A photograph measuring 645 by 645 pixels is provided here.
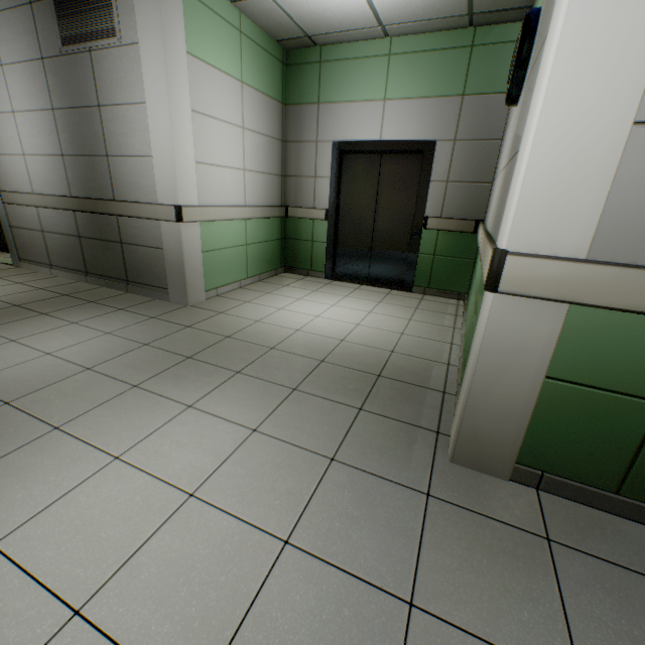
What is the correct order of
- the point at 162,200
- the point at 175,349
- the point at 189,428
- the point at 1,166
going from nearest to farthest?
the point at 189,428, the point at 175,349, the point at 162,200, the point at 1,166

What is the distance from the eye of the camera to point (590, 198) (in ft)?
3.92

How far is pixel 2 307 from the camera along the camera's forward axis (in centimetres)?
351

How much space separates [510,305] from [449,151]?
374cm

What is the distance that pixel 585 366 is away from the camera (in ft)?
4.57

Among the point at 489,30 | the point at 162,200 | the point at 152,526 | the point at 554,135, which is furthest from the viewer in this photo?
the point at 489,30

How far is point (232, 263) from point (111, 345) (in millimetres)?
2067

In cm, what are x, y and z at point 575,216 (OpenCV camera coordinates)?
(96, -40, 123)

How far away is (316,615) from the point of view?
1088mm

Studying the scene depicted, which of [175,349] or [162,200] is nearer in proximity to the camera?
[175,349]

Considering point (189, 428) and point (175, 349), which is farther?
point (175, 349)

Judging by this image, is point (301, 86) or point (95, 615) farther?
point (301, 86)

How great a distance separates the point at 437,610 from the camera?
3.68ft

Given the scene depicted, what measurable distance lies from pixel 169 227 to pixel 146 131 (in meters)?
0.97

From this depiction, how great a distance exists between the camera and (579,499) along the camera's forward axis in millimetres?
1560

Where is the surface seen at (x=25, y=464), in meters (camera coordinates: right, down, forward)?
(-1.47, 0.70, 1.60)

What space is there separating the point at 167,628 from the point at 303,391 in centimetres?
143

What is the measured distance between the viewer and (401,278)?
5195mm

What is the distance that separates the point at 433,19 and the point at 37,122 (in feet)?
16.2

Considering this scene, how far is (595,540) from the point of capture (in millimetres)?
1392

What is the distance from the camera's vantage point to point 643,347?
1290 millimetres

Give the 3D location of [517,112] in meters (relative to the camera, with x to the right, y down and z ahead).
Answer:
(1.44, -1.56, 2.39)

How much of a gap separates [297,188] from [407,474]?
4.78 metres
